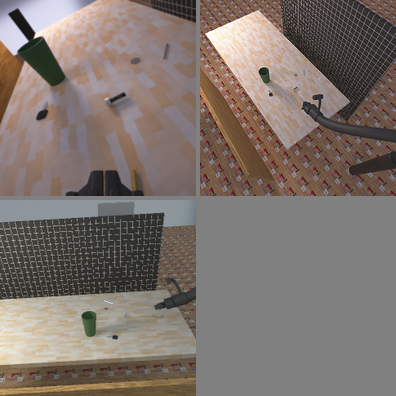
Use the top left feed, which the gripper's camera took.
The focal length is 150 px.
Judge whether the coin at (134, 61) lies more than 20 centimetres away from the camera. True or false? True.
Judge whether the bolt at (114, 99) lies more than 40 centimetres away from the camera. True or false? False.
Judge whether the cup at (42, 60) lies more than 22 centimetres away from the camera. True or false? True.
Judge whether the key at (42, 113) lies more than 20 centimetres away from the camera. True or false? True.
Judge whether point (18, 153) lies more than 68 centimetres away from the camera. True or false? False.
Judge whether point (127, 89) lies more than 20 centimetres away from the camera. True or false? True.
